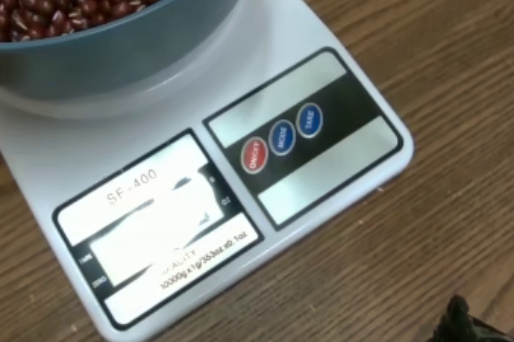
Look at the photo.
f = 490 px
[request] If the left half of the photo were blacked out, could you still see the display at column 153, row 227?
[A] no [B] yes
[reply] [A] no
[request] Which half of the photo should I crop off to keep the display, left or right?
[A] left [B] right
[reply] [B] right
